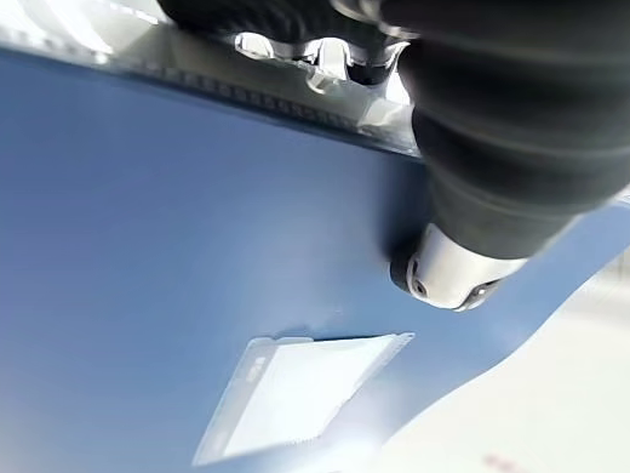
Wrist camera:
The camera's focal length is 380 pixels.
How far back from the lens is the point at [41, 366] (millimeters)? 96 millimeters.
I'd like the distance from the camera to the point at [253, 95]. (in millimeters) 77 millimeters.
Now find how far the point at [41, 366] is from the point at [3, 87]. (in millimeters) 69 millimeters.
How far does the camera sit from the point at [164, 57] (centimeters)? 7.2 centimeters.
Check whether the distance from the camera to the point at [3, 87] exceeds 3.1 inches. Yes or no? No.
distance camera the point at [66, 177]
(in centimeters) 7.0 centimeters.
